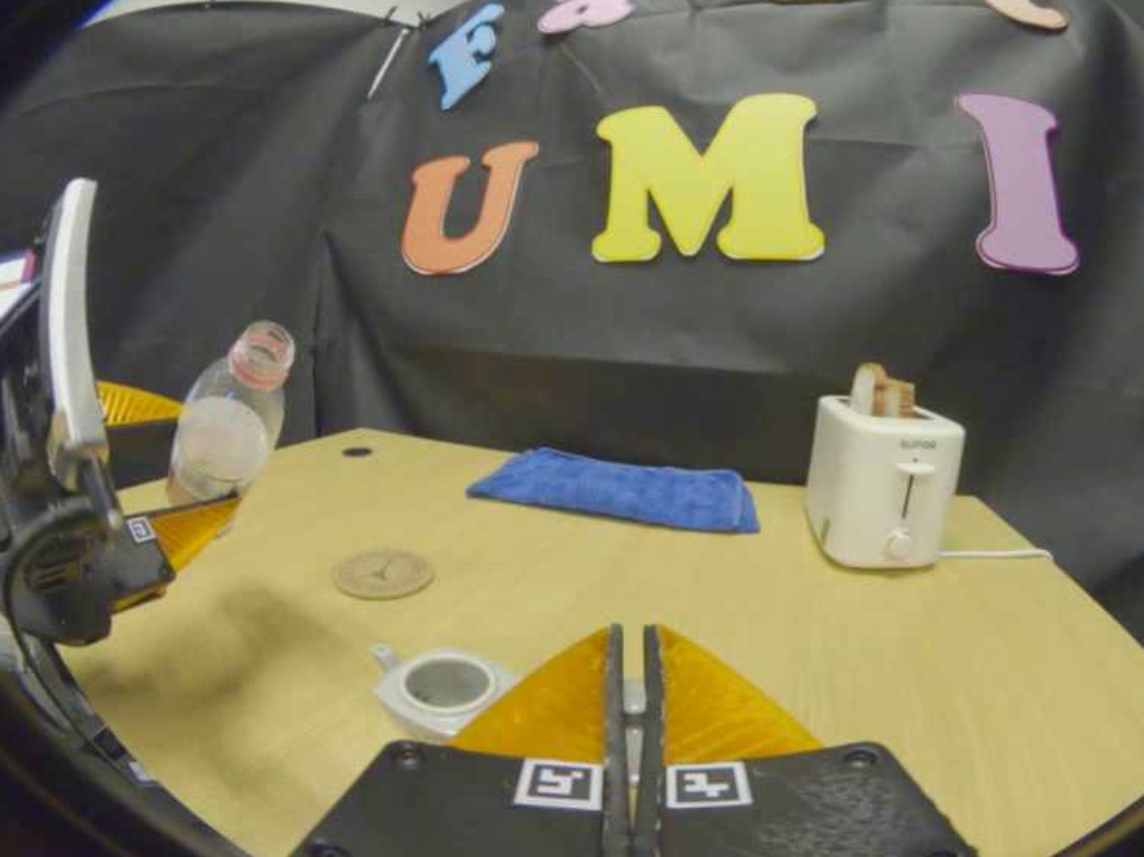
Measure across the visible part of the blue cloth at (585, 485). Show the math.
Real size ~ 35.2 cm
Opposite edges: (492, 474), (754, 506)
Apparent size = sqrt((754 - 492)**2 + (506 - 474)**2) = 264 px
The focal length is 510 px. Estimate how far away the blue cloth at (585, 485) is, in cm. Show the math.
Depth = focal length * real size / apparent size = 510 * 35.2 / 264 = 68.0 cm
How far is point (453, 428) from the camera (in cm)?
99.6
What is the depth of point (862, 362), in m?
0.630
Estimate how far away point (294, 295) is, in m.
1.078
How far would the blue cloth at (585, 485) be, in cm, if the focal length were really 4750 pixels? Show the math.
Depth = focal length * real size / apparent size = 4750 * 35.2 / 264 = 633.3 cm
